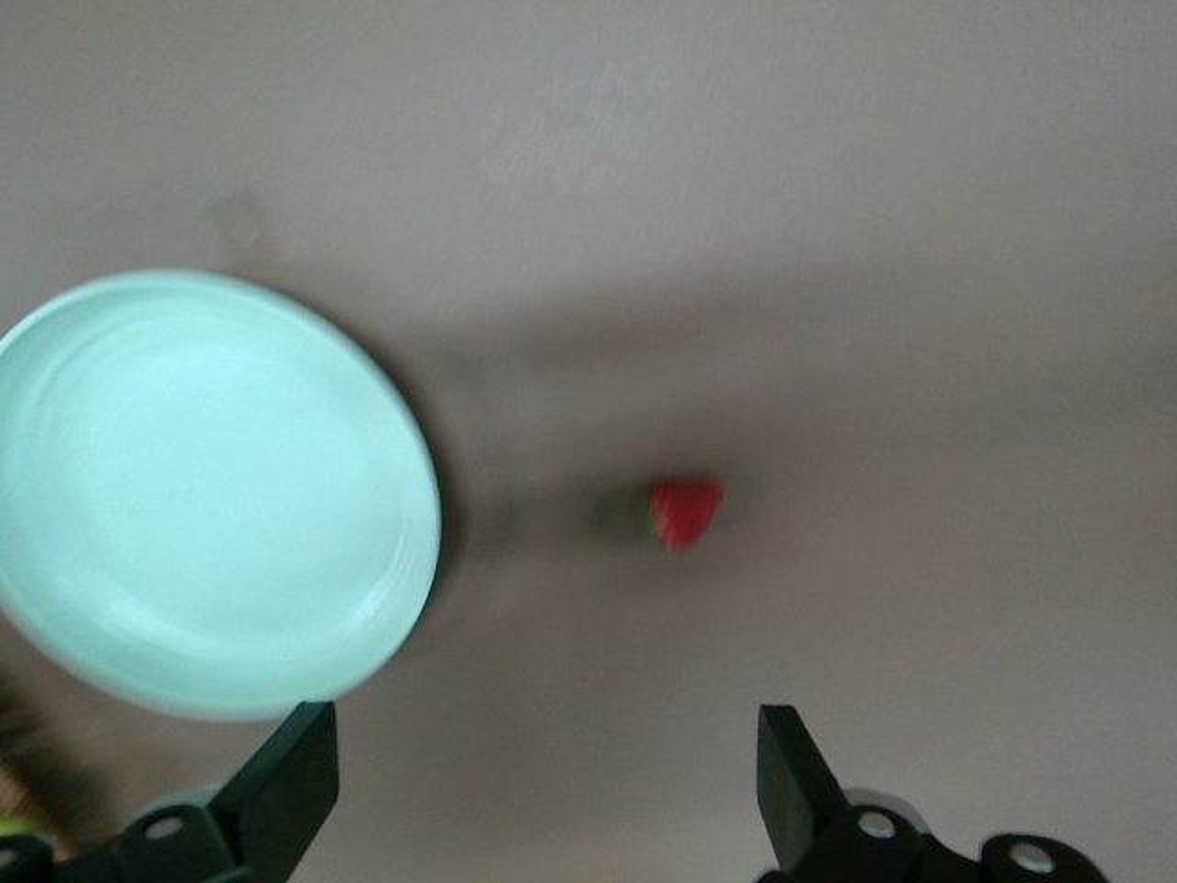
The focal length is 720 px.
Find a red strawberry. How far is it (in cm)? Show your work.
Position in the image: (681, 504)
Opposite edges: (684, 481), (684, 549)
Span in pixels = 549 − 481 = 68 px
True span ≈ 3.0 cm
Depth = focal length × true span / span in pixels = 720 × 3.0 / 68 = 31.8 cm
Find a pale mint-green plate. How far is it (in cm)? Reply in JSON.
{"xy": [223, 506], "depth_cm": 31.7}
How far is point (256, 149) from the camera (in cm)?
28.1
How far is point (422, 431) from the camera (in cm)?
31.6
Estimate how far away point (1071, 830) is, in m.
0.389
